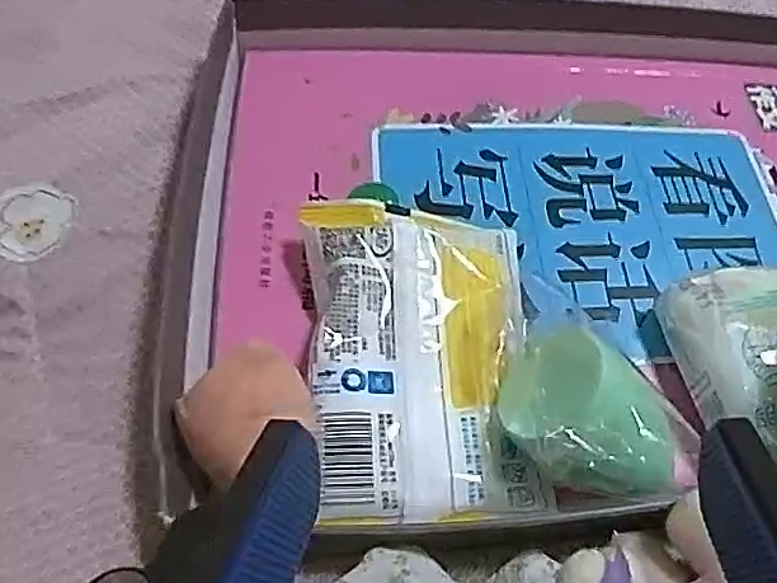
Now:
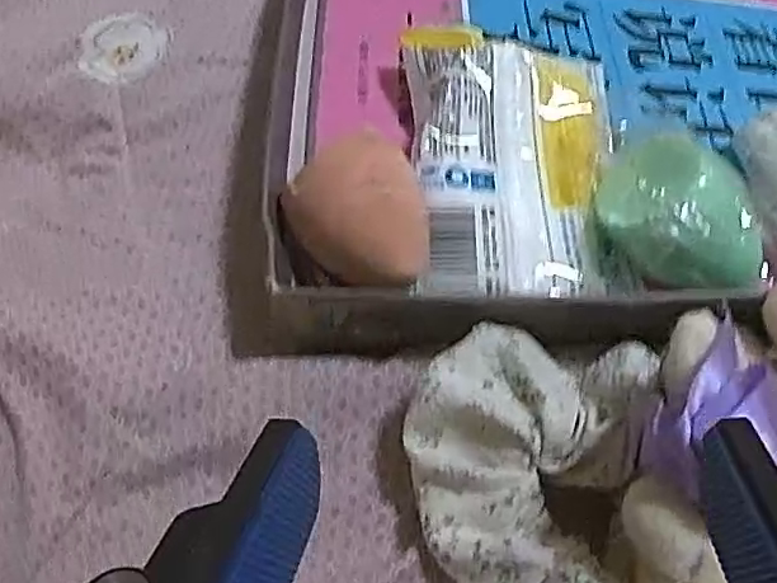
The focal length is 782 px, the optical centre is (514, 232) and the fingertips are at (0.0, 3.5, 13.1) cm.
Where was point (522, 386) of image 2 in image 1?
out of view
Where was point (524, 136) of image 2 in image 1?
[426, 327]
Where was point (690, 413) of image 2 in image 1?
out of view
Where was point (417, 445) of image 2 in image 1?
out of view
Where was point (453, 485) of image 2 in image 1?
out of view
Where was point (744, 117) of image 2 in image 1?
[669, 277]
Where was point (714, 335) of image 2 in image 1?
[600, 581]
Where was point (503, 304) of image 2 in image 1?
[395, 529]
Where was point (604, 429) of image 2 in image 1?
out of view
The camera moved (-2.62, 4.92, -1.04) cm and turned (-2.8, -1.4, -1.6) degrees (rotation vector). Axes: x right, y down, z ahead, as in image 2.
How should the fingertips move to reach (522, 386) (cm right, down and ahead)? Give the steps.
In image 1: out of view, so can't triangulate
Estimated depth ≈ 20.5 cm
Right of the camera = (x - centre x) * depth / focal length = (522 - 514) * 20.5 / 782 = 0.2 cm
Down from the camera = (y - centre y) * depth / focal length = (386 - 232) * 20.5 / 782 = 4.0 cm
From the fingertips = (right, down, depth) - fingertips = (0.2, 4.0, 20.5) - (0.0, 3.5, 13.1) = (0.2, 0.5, 7.4) cm
Would the fingertips close on that exact spot? no
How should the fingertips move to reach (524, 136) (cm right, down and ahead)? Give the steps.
In image 1: (426, 327)
Lens distortion: small
Without the rotation = (426, 327) rotated by (2.8, 1.4, 1.6) degrees = (444, 286)
Disparity in y = 286 - 136 = 150 px
Pixels from centre = 286 - 232 = 54 px
Depth = (focal length * move down - pixels from centre * move ahead) / disparity = (782 * 4.92 - 54 * (-1.04)) / 150 = (3847.44 - (-56.16)) / 150 = 3903.6 / 150 = 26.0 cm
Right of the camera = (x - centre x) * depth / focal length = (524 - 514) * 26.0 / 782 = 0.3 cm
Down from the camera = (y - centre y) * depth / focal length = (136 - 232) * 26.0 / 782 = -3.2 cm
From the fingertips = (right, down, depth) - fingertips = (0.3, -3.2, 26.0) - (0.0, 3.5, 13.1) = (0.3, -6.7, 12.9) cm
Would the fingertips close on that exact spot? no
